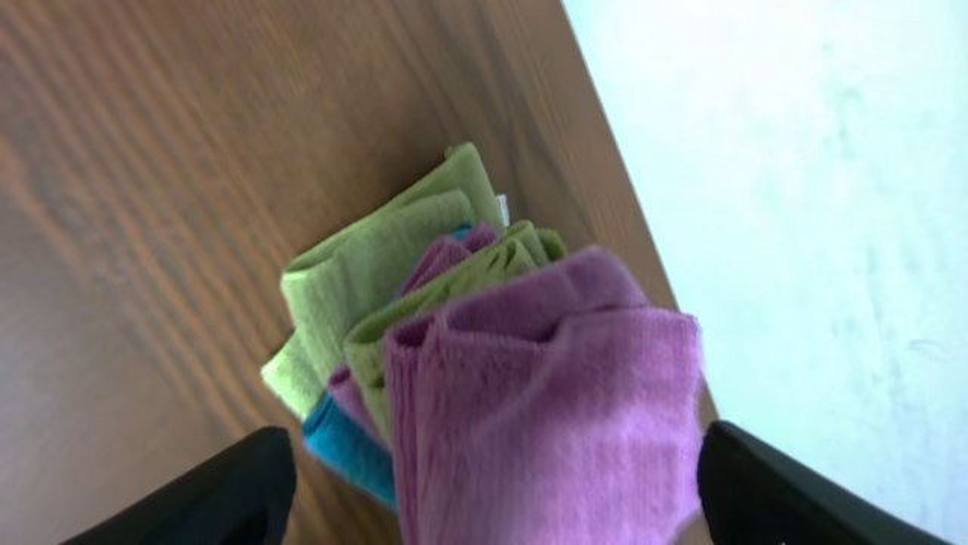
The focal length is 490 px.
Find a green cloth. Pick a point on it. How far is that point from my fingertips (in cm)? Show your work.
Where the fingertips would meet: at (483, 448), depth ≈ 9.5 cm
Green cloth: at (344, 277), depth ≈ 23.6 cm
Ahead = object depth − fingertip depth = 23.6 − 9.5 = 14.1 cm
Right of the fingertips ≈ -6.8 cm
Down from the fingertips ≈ -3.2 cm
Distance = √(ahead² + right² + down²) = √(14.1² + (-6.8)² + (-3.2)²) = 16.0 cm
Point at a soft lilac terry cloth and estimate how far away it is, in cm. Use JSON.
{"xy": [542, 376], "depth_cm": 16.4}
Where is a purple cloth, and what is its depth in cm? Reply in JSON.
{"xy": [448, 250], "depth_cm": 22.7}
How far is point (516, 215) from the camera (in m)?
0.34
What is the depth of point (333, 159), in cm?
26.7
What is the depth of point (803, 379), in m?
0.46
